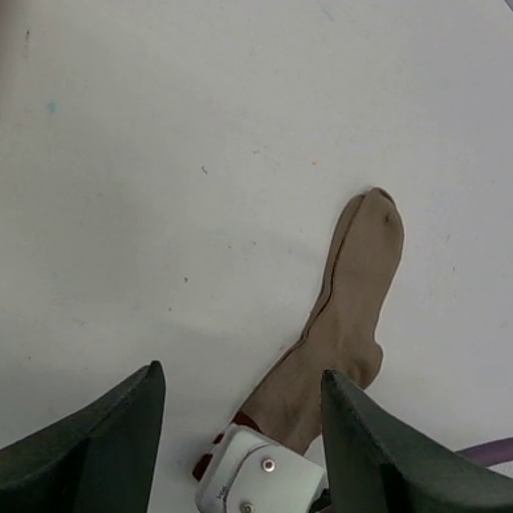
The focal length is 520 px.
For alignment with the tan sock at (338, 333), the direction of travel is right.
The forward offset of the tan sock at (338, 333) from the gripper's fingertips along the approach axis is 8 inches.
